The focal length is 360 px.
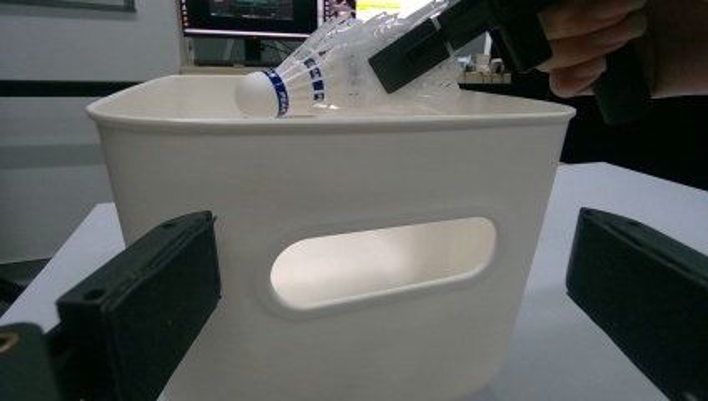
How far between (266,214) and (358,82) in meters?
0.127

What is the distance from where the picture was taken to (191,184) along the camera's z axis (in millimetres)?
97

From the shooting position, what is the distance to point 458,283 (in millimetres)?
141

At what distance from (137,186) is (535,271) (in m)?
0.310

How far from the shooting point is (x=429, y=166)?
0.115 meters

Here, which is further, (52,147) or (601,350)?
(52,147)

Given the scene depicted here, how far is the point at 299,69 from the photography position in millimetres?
198

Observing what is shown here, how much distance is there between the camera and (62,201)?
1224mm

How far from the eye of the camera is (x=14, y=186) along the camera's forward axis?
115.5cm

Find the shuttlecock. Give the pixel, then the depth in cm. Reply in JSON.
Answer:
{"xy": [276, 89], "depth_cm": 19.2}

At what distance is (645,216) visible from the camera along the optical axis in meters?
0.427

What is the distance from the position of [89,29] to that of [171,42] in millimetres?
222

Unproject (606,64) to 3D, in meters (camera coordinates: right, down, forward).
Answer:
(0.136, -0.073, 0.193)

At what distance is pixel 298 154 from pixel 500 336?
0.439 feet

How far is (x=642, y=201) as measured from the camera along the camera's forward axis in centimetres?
47.4

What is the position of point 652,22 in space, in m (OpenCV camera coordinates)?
(0.161, -0.097, 0.195)

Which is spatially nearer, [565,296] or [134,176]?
[134,176]

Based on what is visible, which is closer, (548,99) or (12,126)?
(12,126)
